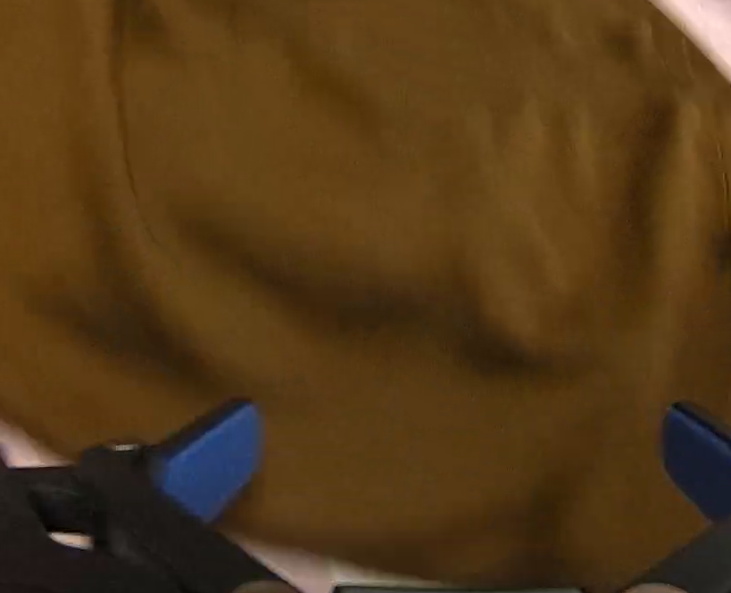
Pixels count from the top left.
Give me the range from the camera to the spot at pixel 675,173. Roughly 25.0 centimeters
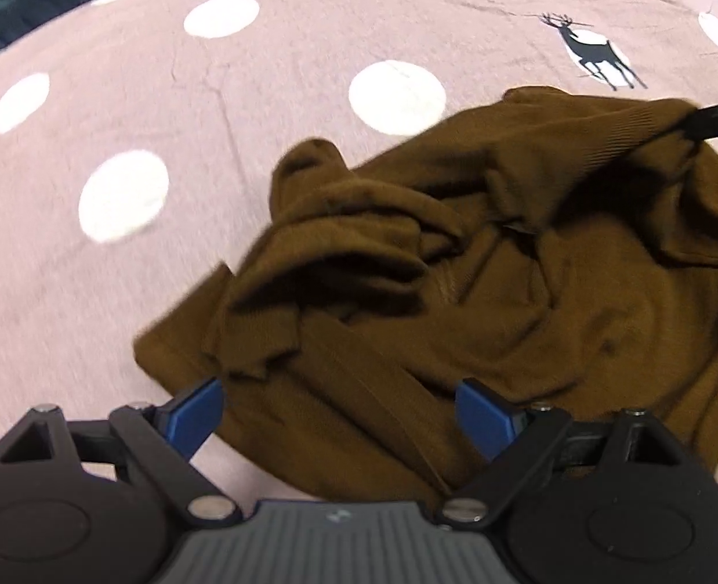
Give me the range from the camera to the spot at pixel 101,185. Roughly 26.2 centimeters
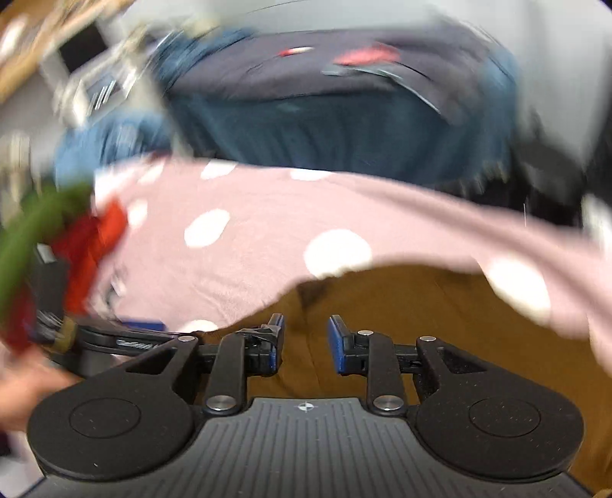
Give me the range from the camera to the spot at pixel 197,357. Roughly 8.2 centimeters
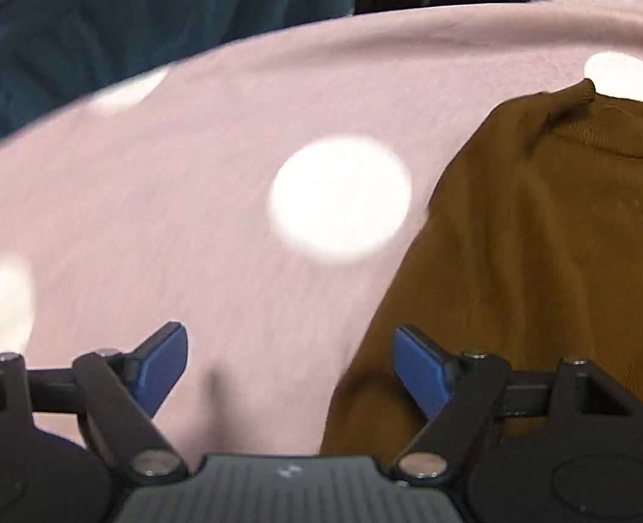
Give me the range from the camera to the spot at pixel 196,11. Roughly 53.7 centimeters
